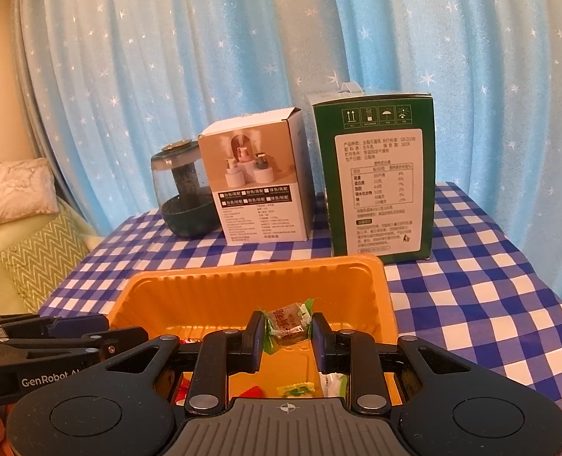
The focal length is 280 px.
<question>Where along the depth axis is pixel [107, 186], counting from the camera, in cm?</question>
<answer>105.2</answer>
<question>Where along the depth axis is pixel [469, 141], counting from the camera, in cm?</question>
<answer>48.4</answer>
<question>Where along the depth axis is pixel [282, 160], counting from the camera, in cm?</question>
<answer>37.8</answer>
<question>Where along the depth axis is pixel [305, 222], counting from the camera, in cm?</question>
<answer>42.3</answer>
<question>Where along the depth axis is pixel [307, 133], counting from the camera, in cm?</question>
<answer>40.8</answer>
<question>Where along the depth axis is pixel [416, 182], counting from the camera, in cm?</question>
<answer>28.9</answer>
